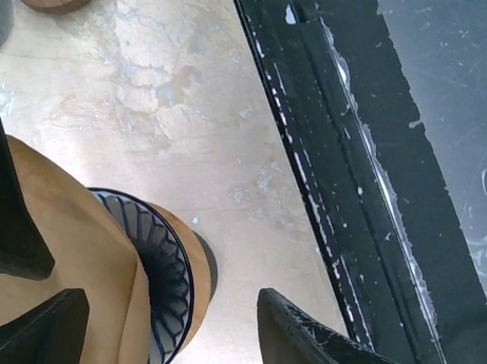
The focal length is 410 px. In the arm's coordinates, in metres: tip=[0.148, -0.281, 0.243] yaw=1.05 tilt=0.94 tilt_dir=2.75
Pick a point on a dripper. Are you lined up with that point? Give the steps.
Dripper: at (166, 323)
Where the gripper would land if lowered vertically: (186, 293)
Error right in the picture ≈ -0.010 m
Error up in the picture ≈ -0.014 m
Picture right, in the arm's axes = (cos(yaw), sin(yaw)) = (cos(1.05), sin(1.05)) = (0.498, 0.867)
Picture up, in the arm's axes = (-sin(yaw), cos(yaw)) = (-0.867, 0.498)
Move = error right × picture right + error up × picture up = -0.010 × (0.498, 0.867) + (-0.014) × (-0.867, 0.498) = (0.007, -0.016) m
New position = tip + move = (0.148, -0.281) + (0.007, -0.016) = (0.155, -0.297) m
Length of the move = √(0.007² + (-0.016)²) = 0.017 m
Lined up (within 0.02 m)? 0.017 < 0.02, so yes
